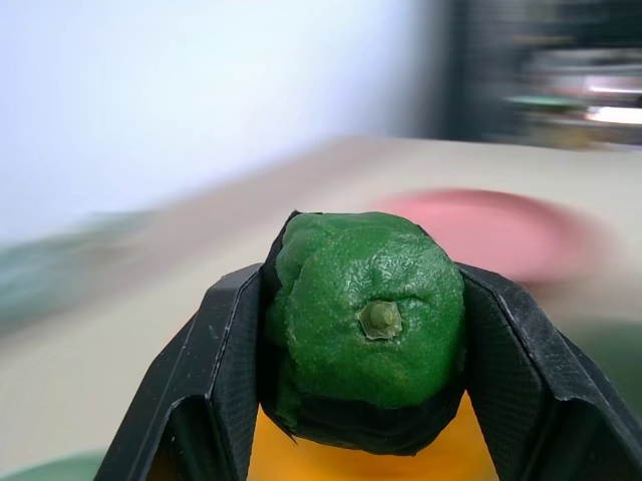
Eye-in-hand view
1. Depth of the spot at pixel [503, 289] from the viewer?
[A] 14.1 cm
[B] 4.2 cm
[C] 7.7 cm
[C] 7.7 cm
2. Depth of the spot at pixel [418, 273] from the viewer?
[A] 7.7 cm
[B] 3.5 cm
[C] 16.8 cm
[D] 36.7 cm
[A] 7.7 cm
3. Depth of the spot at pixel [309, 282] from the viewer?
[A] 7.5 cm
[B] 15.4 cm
[A] 7.5 cm
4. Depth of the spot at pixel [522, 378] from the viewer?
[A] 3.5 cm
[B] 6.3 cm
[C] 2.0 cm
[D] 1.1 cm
[B] 6.3 cm
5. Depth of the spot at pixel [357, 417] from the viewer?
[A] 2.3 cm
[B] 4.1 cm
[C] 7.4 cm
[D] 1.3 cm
[C] 7.4 cm
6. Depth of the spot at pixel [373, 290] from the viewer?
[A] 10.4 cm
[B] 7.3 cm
[B] 7.3 cm
